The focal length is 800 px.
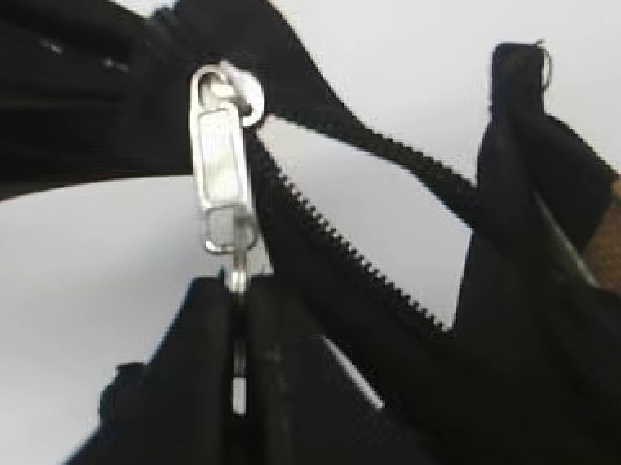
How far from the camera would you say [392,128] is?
36.3 cm

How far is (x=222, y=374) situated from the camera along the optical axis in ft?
0.298

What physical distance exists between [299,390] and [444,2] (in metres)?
0.341

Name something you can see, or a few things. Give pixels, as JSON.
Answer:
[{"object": "silver zipper", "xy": [223, 177]}]

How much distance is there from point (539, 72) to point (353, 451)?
0.325 feet

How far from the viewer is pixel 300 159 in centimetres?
36.3

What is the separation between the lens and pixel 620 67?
0.358 meters

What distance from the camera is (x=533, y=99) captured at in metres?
0.151

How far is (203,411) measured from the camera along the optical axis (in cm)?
8.3

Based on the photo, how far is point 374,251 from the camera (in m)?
0.335

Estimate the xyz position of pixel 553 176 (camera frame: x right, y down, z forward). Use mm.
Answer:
(43, -10, 147)

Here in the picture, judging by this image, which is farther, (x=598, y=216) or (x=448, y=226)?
(x=448, y=226)

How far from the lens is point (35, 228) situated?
1.228ft

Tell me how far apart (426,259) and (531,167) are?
0.181 meters

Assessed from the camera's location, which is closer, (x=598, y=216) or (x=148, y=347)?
(x=598, y=216)

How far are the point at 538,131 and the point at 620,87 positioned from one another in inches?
9.08

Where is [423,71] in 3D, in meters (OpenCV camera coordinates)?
(0.053, -0.076, 0.377)

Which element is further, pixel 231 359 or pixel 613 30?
pixel 613 30
